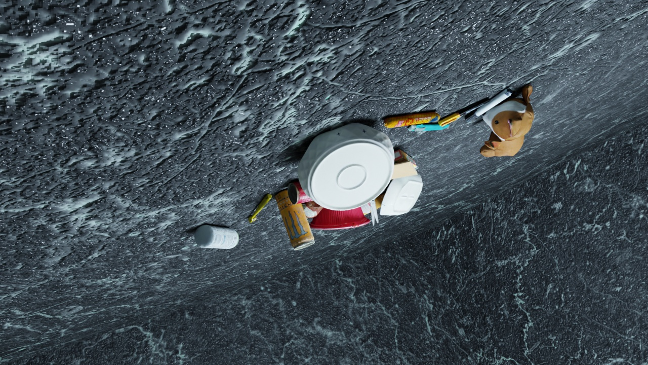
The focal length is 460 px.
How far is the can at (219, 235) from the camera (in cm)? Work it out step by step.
Edge pixels: (194, 235), (238, 239)
Physical size parallel to the image plane ~ 11.9 cm
Size in pixels = sqrt((238 - 194)**2 + (239 - 235)**2) = 44 px
Distance = focal length * physical size / size in pixels = 460 * 11.9 / 44 = 124.4 cm
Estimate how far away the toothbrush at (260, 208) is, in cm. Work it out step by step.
Edge pixels: (270, 193), (249, 222)
Physical size parallel to the image plane ~ 9.3 cm
Size in pixels = sqrt((270 - 249)**2 + (222 - 193)**2) = 36 px
Distance = focal length * physical size / size in pixels = 460 * 9.3 / 36 = 118.8 cm
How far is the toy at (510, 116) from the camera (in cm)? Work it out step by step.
Edge pixels: (530, 84), (483, 155)
Physical size parallel to the image plane ~ 20.9 cm
Size in pixels = sqrt((530 - 483)**2 + (155 - 84)**2) = 85 px
Distance = focal length * physical size / size in pixels = 460 * 20.9 / 85 = 113.1 cm
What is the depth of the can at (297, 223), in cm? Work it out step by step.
Edge pixels: (283, 189), (304, 247)
Physical size parallel to the image plane ~ 15.4 cm
Size in pixels = sqrt((304 - 283)**2 + (247 - 189)**2) = 62 px
Distance = focal length * physical size / size in pixels = 460 * 15.4 / 62 = 114.3 cm
